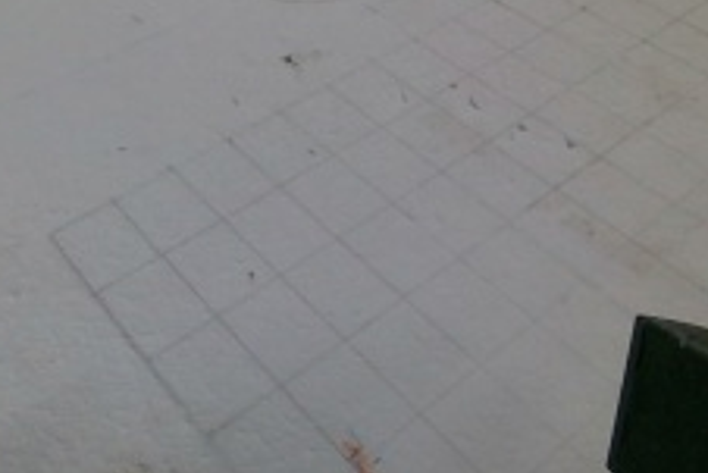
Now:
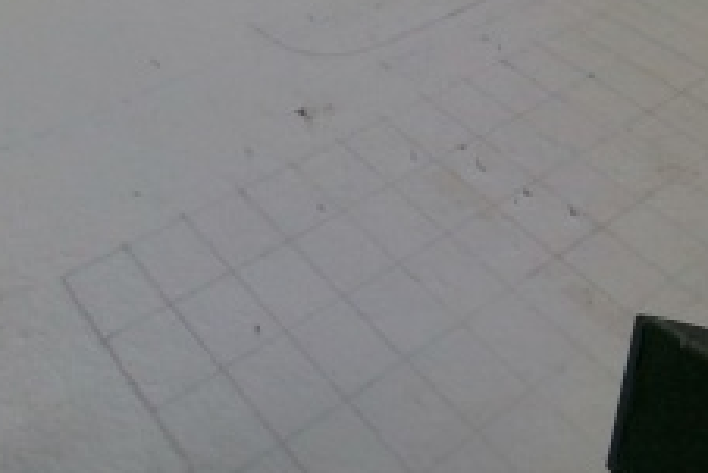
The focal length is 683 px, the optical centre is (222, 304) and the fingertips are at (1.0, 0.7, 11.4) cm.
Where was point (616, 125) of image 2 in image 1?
[611, 55]
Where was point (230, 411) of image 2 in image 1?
[226, 357]
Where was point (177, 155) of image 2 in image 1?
[162, 108]
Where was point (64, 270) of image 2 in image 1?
[51, 228]
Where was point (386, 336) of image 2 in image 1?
[383, 275]
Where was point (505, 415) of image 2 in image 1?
[509, 347]
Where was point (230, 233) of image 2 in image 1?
[219, 182]
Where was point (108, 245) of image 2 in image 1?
[95, 201]
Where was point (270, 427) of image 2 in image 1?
[269, 371]
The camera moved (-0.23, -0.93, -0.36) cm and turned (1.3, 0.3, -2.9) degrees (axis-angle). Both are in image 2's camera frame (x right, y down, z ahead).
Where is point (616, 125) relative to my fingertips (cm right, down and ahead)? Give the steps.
Same point in image 1: (611, 55)
Lens distortion: small
Corrected for the turn = (611, 55) rotated by (-1.3, -0.3, 2.9) degrees = (615, 93)
Shift in y = 93 - 125 = -32 px
Pixels from centre = 93 - 304 = -211 px
Depth = (focal length · move down - pixels from centre · move ahead) / shift = (683 · (-0.93) - (-211) · (-0.36)) / (-32) = (-635.19 - 75.96) / (-32) = -711.15 / (-32) = 22.2 cm
Right of the camera = (x - centre x) · depth / focal length = (616 - 222) · 22.2 / 683 = 12.8 cm
Down from the camera = (y - centre y) · depth / focal length = (125 - 304) · 22.2 / 683 = -5.8 cm
Offset = (right, down, depth) - fingertips = (12.8, -5.8, 22.2) - (1.0, 0.7, 11.4) = (11.8, -6.5, 10.8) cm
Between the fingers? no
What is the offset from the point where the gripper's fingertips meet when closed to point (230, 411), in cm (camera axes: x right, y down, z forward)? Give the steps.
Same point in image 1: (226, 357)
Lens distortion: small
Corrected for the turn = (226, 357) rotated by (-1.3, -0.3, 2.9) degrees = (219, 373)
Shift in y = 373 - 411 = -38 px
Pixels from centre = 373 - 304 = 69 px
Depth = (focal length · move down - pixels from centre · move ahead) / shift = (683 · (-0.93) - 69 · (-0.36)) / (-38) = (-635.19 - (-24.84)) / (-38) = -610.35 / (-38) = 16.1 cm
Right of the camera = (x - centre x) · depth / focal length = (230 - 222) · 16.1 / 683 = 0.2 cm
Down from the camera = (y - centre y) · depth / focal length = (411 - 304) · 16.1 / 683 = 2.5 cm
Offset = (right, down, depth) - fingertips = (0.2, 2.5, 16.1) - (1.0, 0.7, 11.4) = (-0.8, 1.8, 4.7) cm
Between the fingers? no
